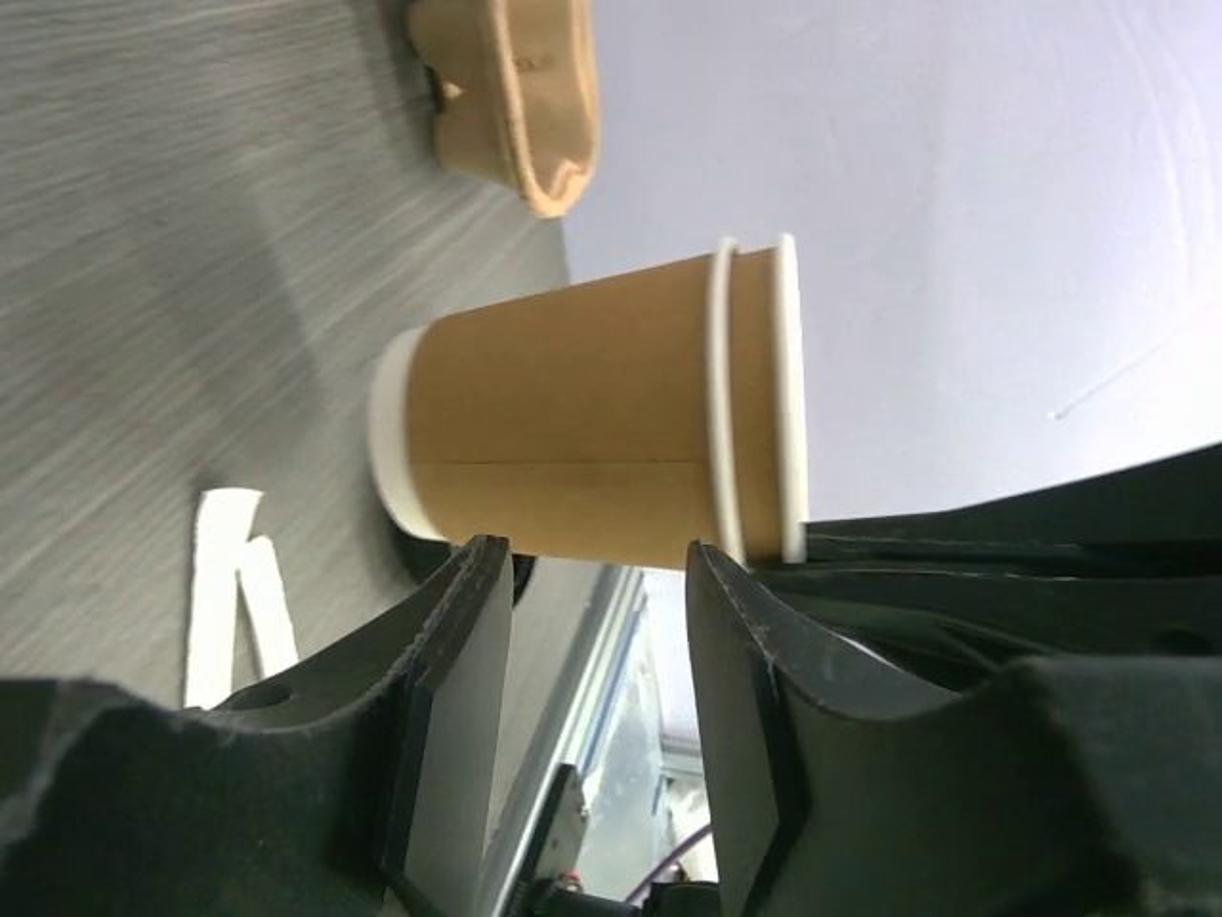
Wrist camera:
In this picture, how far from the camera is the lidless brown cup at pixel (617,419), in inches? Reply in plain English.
The estimated depth of the lidless brown cup at pixel (617,419) from the camera is 6.3 in.

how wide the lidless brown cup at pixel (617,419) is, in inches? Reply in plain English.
The lidless brown cup at pixel (617,419) has a width of 2.6 in.

